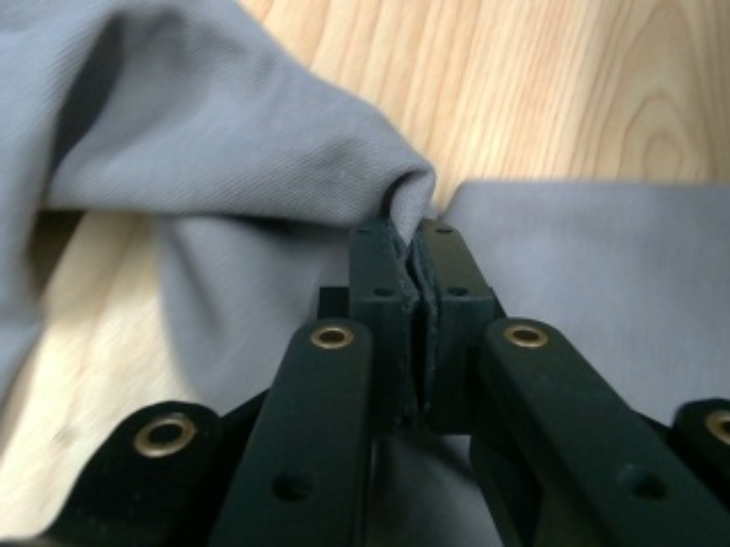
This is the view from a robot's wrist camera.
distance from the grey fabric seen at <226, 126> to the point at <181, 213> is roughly 2.2 cm
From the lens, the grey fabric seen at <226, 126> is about 10.9 cm away.
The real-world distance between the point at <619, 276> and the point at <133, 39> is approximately 11.4 cm.
